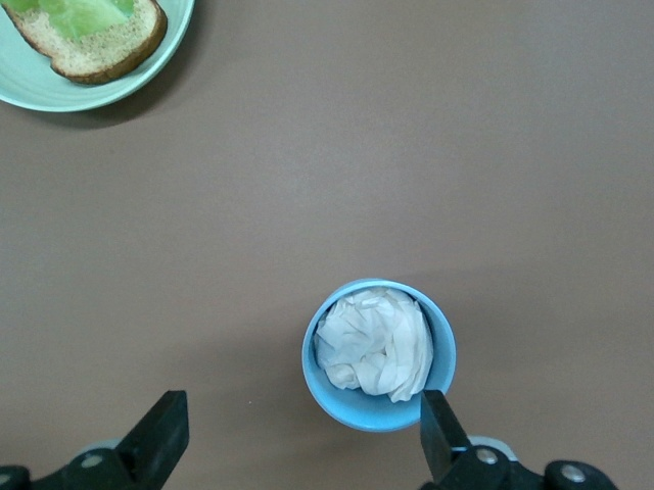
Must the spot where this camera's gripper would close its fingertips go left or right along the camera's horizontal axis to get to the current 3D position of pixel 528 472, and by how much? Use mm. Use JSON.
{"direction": "right", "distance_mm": 64}

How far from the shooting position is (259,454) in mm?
310

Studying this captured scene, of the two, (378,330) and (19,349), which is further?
(19,349)

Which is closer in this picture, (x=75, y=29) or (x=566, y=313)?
(x=75, y=29)

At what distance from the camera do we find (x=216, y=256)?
0.307 metres

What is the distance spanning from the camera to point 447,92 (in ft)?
0.991

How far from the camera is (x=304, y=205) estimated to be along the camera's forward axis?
0.306 meters

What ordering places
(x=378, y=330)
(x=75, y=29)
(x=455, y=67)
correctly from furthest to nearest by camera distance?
(x=455, y=67) → (x=75, y=29) → (x=378, y=330)

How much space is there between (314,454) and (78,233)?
0.834 feet

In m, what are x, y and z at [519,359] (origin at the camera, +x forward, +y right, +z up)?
(0.305, 0.147, -0.086)

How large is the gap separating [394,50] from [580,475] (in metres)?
0.294

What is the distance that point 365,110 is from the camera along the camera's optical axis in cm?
30.3

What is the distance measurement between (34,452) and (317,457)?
22.5cm

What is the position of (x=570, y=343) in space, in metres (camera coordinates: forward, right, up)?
(0.304, 0.186, -0.073)

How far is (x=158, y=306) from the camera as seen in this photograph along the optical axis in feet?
1.013

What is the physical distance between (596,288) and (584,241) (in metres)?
0.038

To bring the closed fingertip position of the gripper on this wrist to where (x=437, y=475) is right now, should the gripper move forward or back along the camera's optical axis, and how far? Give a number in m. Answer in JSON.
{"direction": "back", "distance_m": 0.042}

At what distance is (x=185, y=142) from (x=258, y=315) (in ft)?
0.479

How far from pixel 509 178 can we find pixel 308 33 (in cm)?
19.1

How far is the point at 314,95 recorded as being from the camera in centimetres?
30.4

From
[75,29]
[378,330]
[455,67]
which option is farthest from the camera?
[455,67]

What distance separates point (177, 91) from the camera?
0.305 metres

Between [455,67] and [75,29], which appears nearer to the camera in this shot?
[75,29]

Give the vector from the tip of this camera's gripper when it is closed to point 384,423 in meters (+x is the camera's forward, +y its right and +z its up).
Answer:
(0.048, 0.040, -0.032)

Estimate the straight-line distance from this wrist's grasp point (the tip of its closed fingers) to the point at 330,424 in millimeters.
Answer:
162

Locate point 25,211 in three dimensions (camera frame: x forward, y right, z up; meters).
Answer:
(0.309, -0.240, 0.030)

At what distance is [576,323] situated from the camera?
0.304 metres
